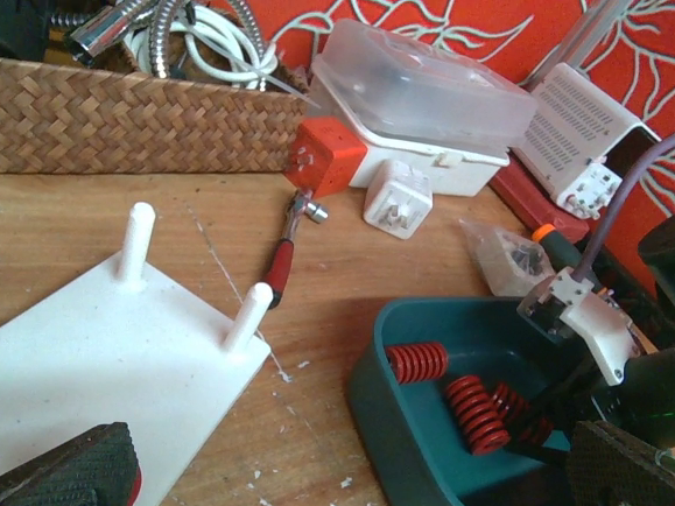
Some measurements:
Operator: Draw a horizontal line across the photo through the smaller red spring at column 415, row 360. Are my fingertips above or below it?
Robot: below
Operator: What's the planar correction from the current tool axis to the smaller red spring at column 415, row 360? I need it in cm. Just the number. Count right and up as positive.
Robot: [4.7, -12.3]
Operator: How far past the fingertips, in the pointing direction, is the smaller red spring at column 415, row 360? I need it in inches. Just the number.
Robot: 8.1
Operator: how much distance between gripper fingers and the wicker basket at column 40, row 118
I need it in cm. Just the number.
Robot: 31.7
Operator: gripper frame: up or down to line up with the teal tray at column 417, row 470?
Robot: down
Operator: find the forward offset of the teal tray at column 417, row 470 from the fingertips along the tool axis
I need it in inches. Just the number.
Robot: 4.1
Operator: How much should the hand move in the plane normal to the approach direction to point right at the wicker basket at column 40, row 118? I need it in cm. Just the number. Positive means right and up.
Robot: [-20.5, 4.3]
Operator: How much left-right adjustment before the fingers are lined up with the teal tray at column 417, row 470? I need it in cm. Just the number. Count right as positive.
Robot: 3.6
